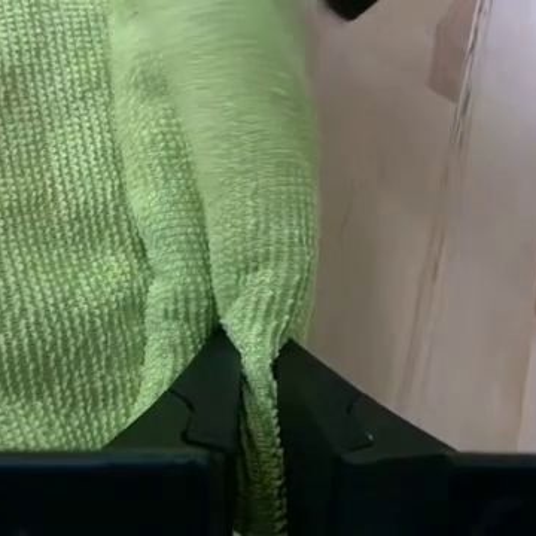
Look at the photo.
[request] To line the tool tip up with the green towel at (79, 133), do you move up or down in the image?
[reply] up
[request] Robot, how far forward along the approach axis is the green towel from your fingertips? Roughly is fine.
[reply] 0.01 meters
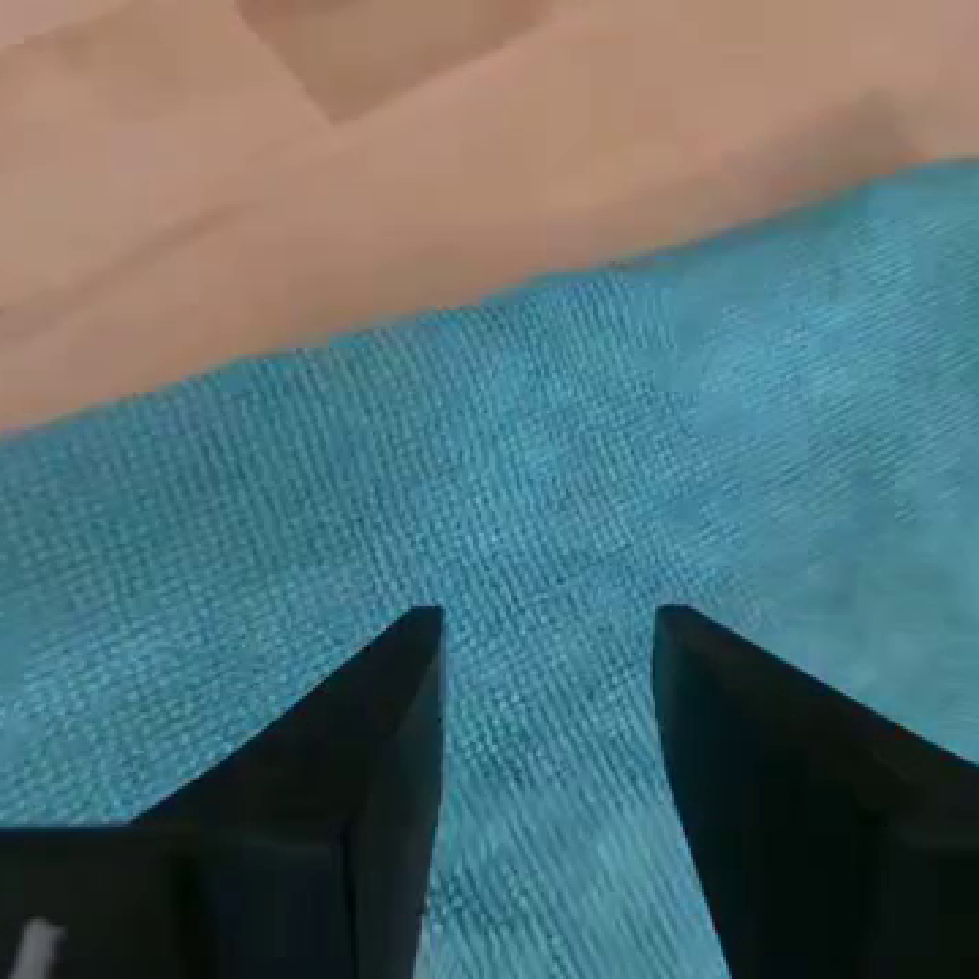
[request] Robot, how far forward along the approach axis is the teal microfiber towel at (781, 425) from your fingertips? Roughly is fine.
[reply] 0.07 meters
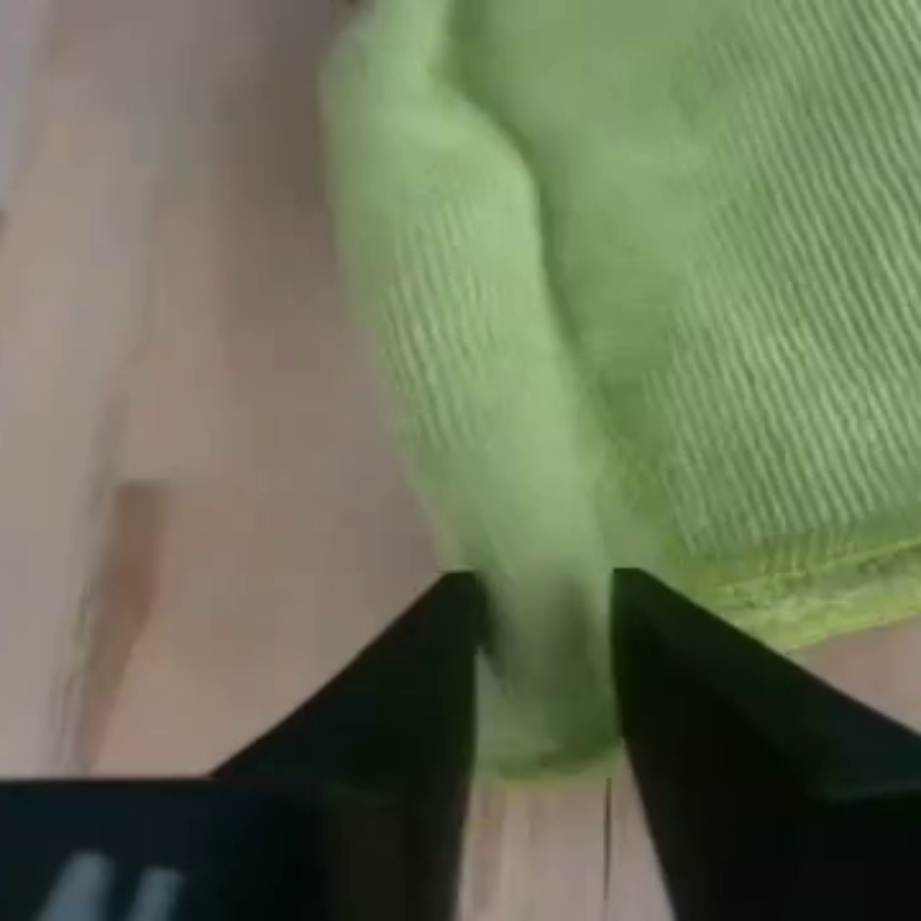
[request] Robot, how far forward along the approach axis is the green towel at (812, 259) from your fingertips? Roughly is fine.
[reply] 0.03 meters
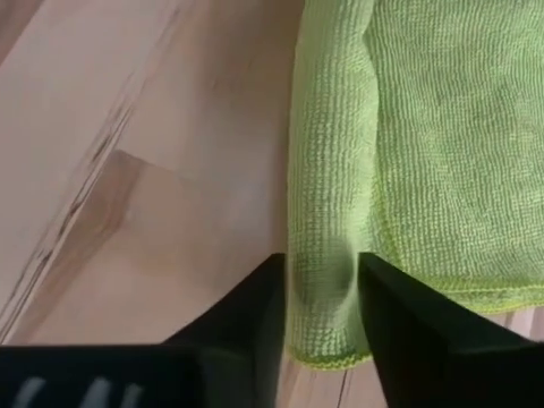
[request] Robot, how far forward along the approach axis is the green towel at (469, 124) from your fingertips? Roughly is fine.
[reply] 0.05 meters
